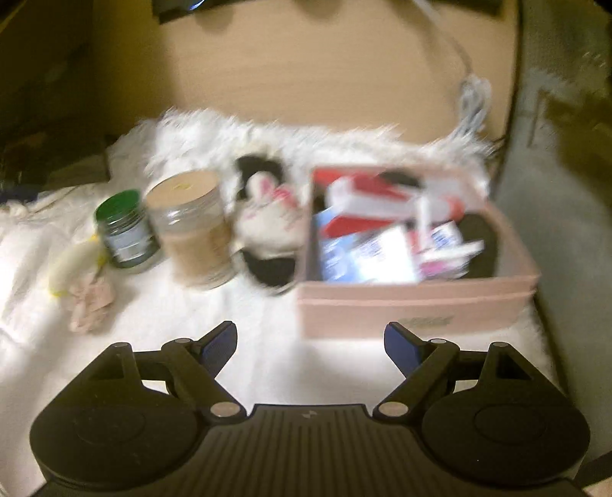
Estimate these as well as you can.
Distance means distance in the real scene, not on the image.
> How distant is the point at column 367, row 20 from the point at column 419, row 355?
around 37.7 centimetres
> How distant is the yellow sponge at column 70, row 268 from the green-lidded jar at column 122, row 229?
around 16.7 centimetres
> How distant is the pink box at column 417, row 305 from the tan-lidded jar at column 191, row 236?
around 19.1 centimetres
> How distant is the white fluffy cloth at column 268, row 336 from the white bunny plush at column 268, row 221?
around 10.9 centimetres
